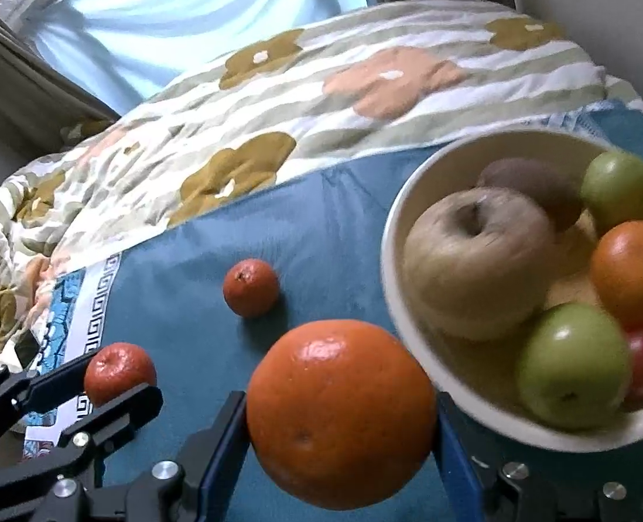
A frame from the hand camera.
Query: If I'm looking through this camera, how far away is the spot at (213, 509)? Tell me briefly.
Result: Somewhere near 0.064 m.
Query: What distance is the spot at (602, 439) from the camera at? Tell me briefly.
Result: Around 0.098 m.
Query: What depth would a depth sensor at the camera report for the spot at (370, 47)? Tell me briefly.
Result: The depth is 0.770 m.
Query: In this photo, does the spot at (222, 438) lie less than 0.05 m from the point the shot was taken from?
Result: No.
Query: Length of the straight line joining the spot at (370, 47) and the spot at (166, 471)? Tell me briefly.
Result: roughly 0.926 m
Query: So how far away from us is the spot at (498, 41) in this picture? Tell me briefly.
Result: That's 0.654 m.
